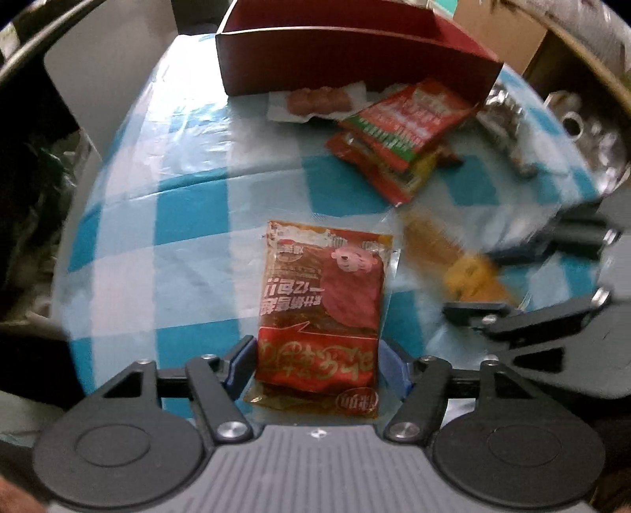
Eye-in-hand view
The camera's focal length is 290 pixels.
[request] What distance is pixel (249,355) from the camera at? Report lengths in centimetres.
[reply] 12.9 centimetres
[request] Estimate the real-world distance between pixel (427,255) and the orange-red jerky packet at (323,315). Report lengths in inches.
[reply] 3.5 inches
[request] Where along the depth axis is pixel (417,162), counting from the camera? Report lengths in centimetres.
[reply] 19.0 centimetres
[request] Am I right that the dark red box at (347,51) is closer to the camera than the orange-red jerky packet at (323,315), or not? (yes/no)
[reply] no
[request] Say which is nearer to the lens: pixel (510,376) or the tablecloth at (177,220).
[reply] pixel (510,376)
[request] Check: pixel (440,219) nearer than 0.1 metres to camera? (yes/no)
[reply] no
